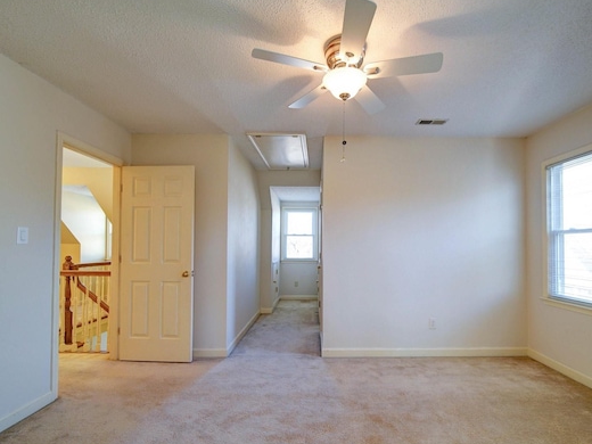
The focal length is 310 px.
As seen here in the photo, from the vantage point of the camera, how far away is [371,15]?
1.37m

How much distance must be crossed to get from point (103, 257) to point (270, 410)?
234 inches

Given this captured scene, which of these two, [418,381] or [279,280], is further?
[279,280]

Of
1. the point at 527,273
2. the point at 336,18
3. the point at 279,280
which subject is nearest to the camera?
the point at 336,18

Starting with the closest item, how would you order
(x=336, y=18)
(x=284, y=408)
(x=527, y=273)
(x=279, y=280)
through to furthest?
(x=336, y=18)
(x=284, y=408)
(x=527, y=273)
(x=279, y=280)

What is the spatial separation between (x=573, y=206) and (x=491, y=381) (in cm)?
184

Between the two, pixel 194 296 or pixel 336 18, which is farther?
pixel 194 296

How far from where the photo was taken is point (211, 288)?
352 cm

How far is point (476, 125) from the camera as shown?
3.15 meters

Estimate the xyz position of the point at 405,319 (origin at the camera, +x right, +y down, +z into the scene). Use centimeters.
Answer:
(125, 110, 341)

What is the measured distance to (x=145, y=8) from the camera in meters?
1.78

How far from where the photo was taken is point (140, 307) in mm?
3401

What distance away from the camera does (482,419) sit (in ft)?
6.71

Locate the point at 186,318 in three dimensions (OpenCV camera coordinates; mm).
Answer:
(-1137, 1016, 3332)

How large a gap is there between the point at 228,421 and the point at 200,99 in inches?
99.1

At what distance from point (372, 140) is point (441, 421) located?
278cm

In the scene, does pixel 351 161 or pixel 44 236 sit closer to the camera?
pixel 44 236

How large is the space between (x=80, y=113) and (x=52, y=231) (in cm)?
106

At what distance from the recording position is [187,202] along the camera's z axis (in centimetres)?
343

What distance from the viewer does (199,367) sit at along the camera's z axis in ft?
10.4

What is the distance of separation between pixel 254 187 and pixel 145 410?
352 cm

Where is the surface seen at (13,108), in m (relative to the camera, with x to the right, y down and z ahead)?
(-1.92, -0.76, 2.35)

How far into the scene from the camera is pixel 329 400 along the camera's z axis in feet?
7.90
